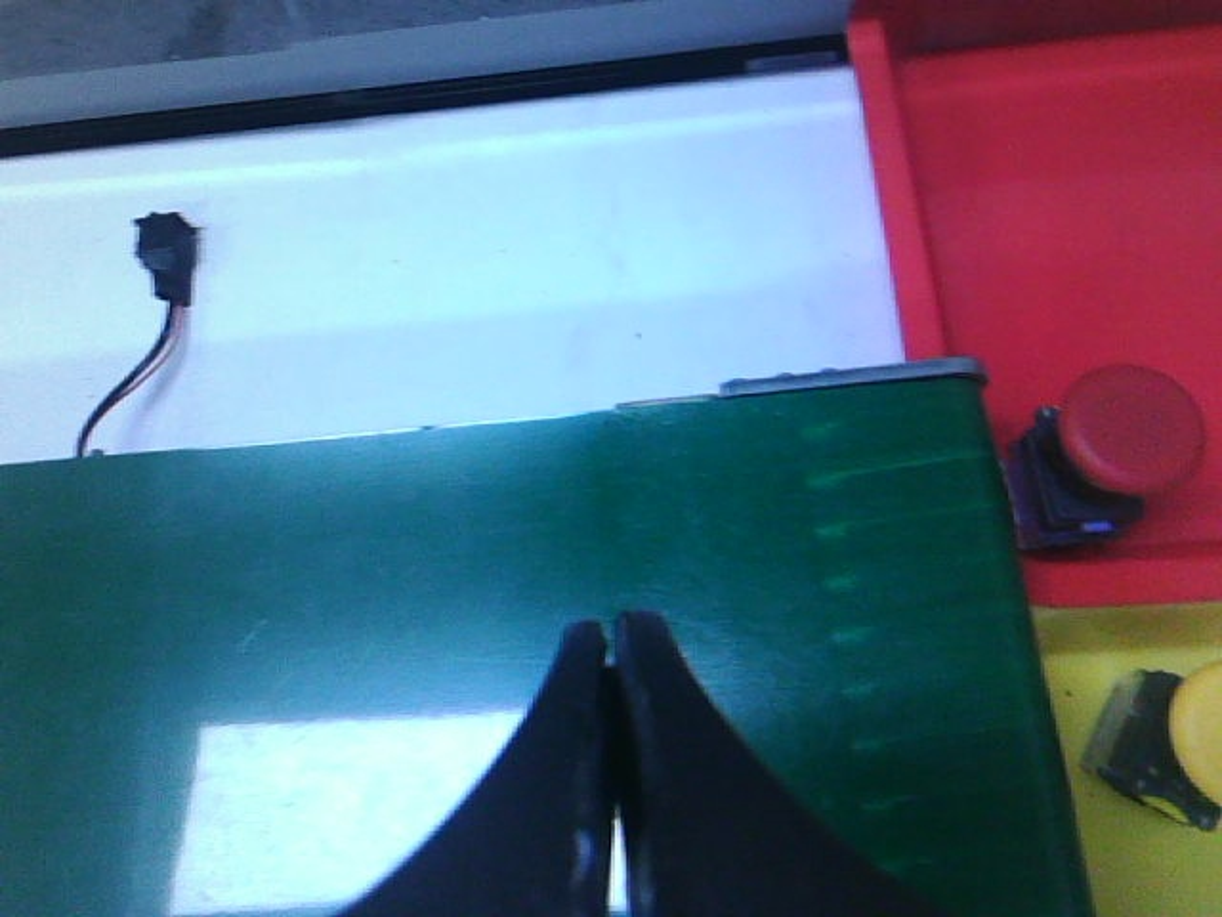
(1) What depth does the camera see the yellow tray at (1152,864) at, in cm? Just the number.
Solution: 29.3
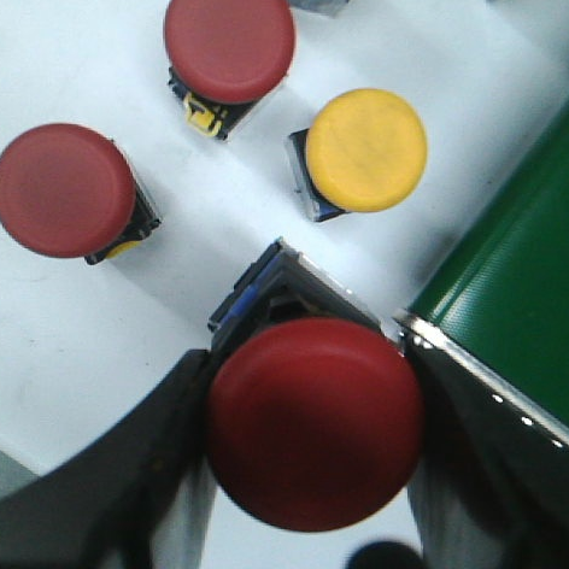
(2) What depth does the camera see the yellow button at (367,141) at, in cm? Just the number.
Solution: 18.3
